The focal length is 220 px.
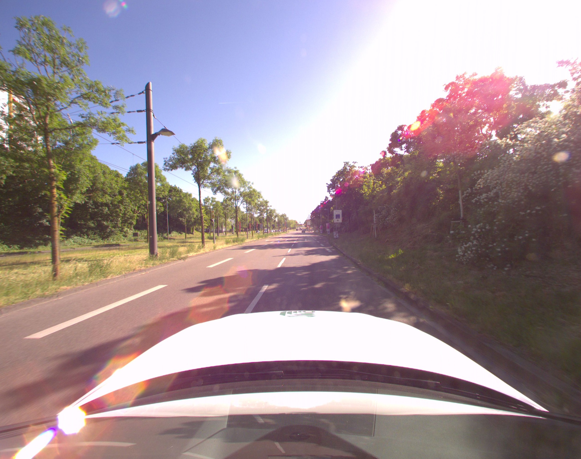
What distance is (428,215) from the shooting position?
14.6 meters

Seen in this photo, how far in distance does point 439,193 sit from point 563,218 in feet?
31.5

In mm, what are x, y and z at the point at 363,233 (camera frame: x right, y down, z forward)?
(7719, 580, 24433)

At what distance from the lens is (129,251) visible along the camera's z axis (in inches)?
633

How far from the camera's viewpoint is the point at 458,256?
6.36 metres

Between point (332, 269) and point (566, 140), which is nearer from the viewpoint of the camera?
point (566, 140)

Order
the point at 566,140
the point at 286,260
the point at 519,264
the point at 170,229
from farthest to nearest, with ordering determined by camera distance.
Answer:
the point at 170,229, the point at 286,260, the point at 519,264, the point at 566,140

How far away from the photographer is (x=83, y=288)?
568 cm

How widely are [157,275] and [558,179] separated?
37.3 feet

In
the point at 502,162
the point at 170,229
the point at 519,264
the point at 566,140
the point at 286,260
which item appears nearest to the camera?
the point at 566,140

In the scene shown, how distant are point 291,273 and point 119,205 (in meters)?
30.4

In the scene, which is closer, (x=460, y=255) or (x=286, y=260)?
(x=460, y=255)

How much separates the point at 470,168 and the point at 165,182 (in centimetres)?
2970

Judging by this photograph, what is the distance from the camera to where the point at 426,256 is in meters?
8.30

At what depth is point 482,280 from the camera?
5.37m

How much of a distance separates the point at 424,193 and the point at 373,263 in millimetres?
10587

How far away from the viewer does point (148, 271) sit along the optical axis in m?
8.13

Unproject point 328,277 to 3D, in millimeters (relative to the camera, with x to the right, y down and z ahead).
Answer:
(1067, 1539, 6849)

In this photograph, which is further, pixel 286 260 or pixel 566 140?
pixel 286 260

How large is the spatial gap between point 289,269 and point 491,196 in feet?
23.5

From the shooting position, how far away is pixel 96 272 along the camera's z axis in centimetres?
696

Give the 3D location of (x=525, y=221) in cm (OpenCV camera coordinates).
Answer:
(601, -17, 566)

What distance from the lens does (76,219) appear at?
35.4 m
